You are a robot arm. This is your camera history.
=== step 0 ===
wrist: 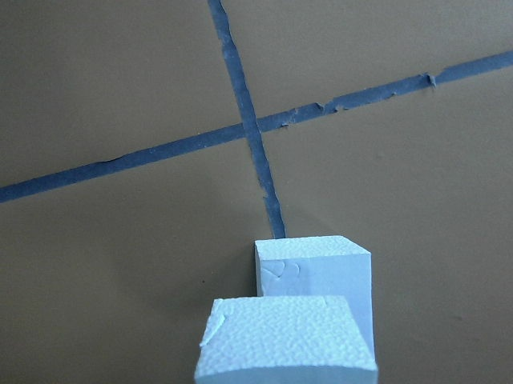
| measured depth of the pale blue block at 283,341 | 11.9 centimeters. |
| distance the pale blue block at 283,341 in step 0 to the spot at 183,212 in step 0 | 14.9 centimeters. |
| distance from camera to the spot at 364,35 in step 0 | 25.1 centimeters. |
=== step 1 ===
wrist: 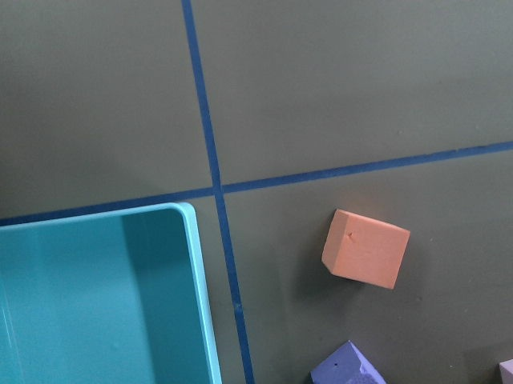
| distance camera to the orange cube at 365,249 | 36.2 centimeters. |
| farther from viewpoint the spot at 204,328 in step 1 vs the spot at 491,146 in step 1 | The spot at 491,146 in step 1. |
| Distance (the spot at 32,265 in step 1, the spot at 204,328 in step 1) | 22.4 centimeters. |
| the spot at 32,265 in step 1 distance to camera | 40.9 centimeters. |
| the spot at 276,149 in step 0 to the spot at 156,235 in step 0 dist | 10.0 centimeters. |
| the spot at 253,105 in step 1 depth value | 40.6 centimeters. |
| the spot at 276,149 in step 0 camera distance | 25.2 centimeters. |
